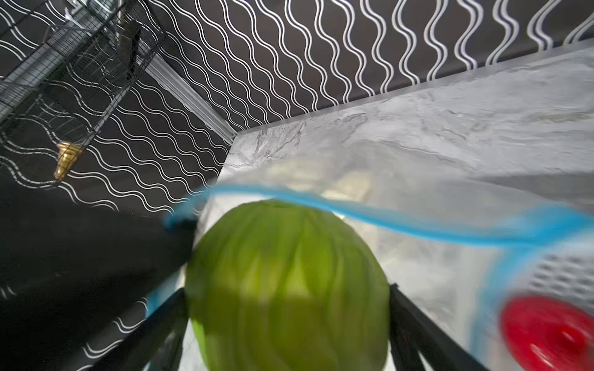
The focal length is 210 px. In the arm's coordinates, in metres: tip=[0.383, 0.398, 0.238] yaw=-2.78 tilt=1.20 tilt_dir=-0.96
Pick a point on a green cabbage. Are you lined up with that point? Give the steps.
Green cabbage: at (287, 291)
Spot straight below the gripper: (284, 298)
Error right in the image ~ 0.016 m
Error up in the image ~ -0.003 m
Image right, in the arm's axes = (cos(yaw), sin(yaw)) = (cos(-2.78), sin(-2.78)) = (-0.935, -0.354)
Image up, in the arm's axes = (-sin(yaw), cos(yaw)) = (0.354, -0.935)
Move = error right * image right + error up * image up = 0.016 * (-0.935, -0.354) + (-0.003) * (0.354, -0.935) = (-0.016, -0.003) m
New position = tip + move = (0.383, 0.398) + (-0.016, -0.003) = (0.367, 0.395) m
Distance to move = sqrt((-0.016)**2 + (-0.003)**2) = 0.016 m
Lined up (within 0.02 m)? 0.016 < 0.02, so yes
